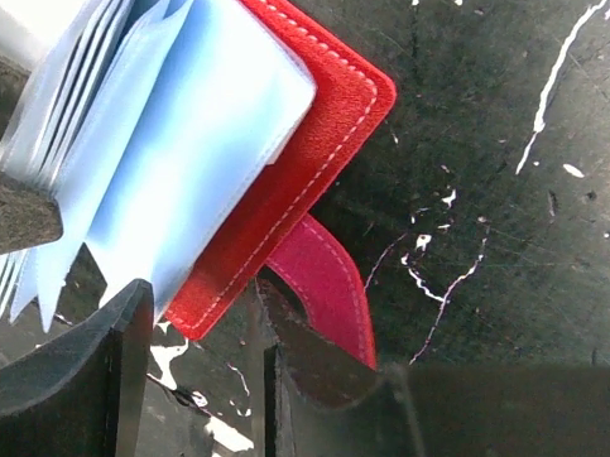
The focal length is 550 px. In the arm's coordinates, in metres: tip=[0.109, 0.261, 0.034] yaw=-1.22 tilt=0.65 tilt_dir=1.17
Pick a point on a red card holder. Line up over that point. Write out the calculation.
Red card holder: at (355, 89)
Spot straight below the gripper: (205, 282)
Offset right in the picture ≈ 0.034 m
Offset up in the picture ≈ 0.056 m
Picture right, in the arm's axes = (cos(yaw), sin(yaw)) = (cos(-1.22), sin(-1.22)) = (0.344, -0.939)
Picture up, in the arm's axes = (-sin(yaw), cos(yaw)) = (0.939, 0.344)
Move = offset right × picture right + offset up × picture up = 0.034 × (0.344, -0.939) + 0.056 × (0.939, 0.344) = (0.064, -0.013) m
Goal = tip + move = (0.109, 0.261) + (0.064, -0.013) = (0.173, 0.248) m
Distance to move = √(0.064² + (-0.013)²) = 0.065 m
Lined up already (within 0.02 m)? 0.065 ≥ 0.02, so no
